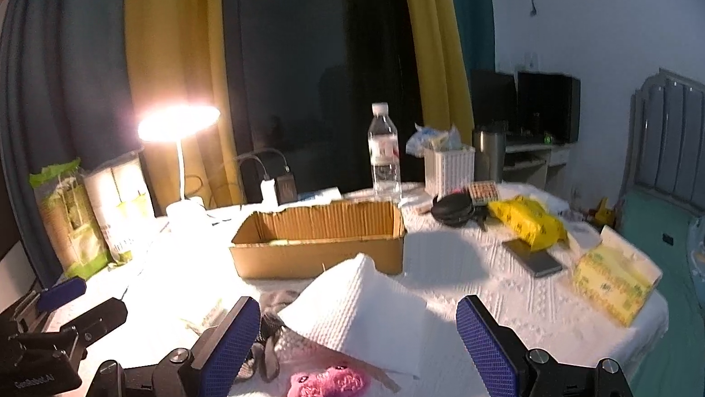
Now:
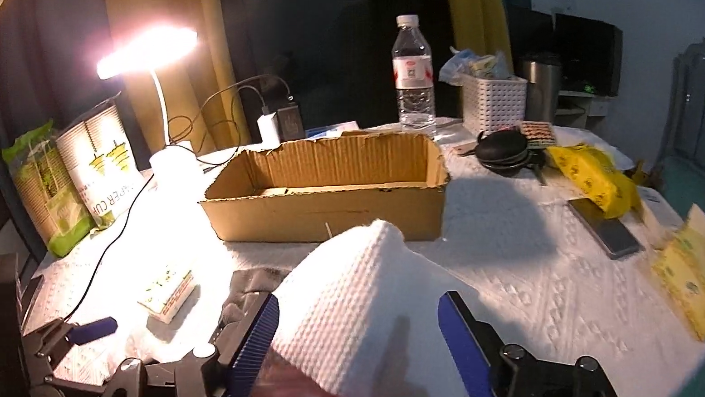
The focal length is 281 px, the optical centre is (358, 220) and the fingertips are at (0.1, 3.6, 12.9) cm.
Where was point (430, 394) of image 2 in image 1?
[399, 361]
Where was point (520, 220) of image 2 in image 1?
[462, 257]
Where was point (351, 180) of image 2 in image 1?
[337, 234]
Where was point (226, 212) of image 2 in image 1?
[248, 255]
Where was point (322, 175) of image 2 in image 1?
[315, 231]
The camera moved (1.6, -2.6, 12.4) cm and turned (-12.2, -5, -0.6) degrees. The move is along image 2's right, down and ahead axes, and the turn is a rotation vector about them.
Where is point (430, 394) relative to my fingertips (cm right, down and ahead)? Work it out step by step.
Same point in image 1: (399, 361)
Lens distortion: too large to triangulate
Depth by eye ≈ 14.1 cm
Right of the camera ≈ 4.4 cm
Down from the camera ≈ 10.5 cm
Offset = (right, down, depth) − fingertips = (4.4, 10.5, 14.1) − (0.1, 3.6, 12.9) = (4.3, 6.9, 1.2) cm
Would the fingertips close on that exact spot? no
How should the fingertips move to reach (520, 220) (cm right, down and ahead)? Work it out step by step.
Same point in image 1: (462, 257)
Lens distortion: too large to triangulate
Depth by eye ≈ 27.8 cm
Right of the camera ≈ 18.3 cm
Down from the camera ≈ 0.1 cm
Offset = (right, down, depth) − fingertips = (18.3, 0.1, 27.8) − (0.1, 3.6, 12.9) = (18.2, -3.5, 14.9) cm
Would the fingertips close on that exact spot? no
